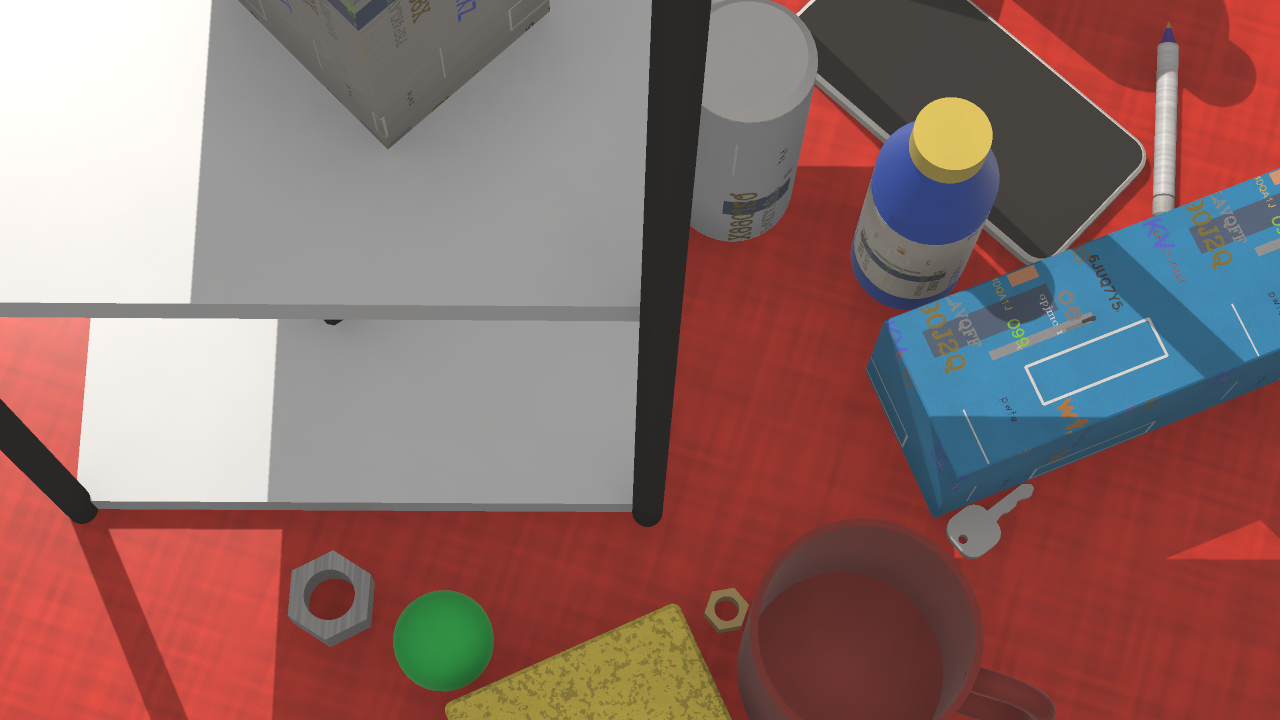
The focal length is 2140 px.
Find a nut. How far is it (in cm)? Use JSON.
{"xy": [734, 599], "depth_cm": 88.1}
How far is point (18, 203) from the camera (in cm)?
65.8
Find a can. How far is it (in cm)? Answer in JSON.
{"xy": [751, 117], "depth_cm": 81.2}
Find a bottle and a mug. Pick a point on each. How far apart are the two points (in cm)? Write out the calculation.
Bottle: at (926, 205), depth ≈ 83.1 cm
Mug: at (872, 634), depth ≈ 88.1 cm
Difference in the image plane ≈ 17.3 cm
Depth difference = 88.1 − 83.1 = 5.0 cm
Straight-line distance = √(difference in the image plane² + depth difference²) = √(17.3² + 5.0²) = 18.0 cm
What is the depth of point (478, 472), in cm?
88.9
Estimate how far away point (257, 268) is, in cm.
65.2
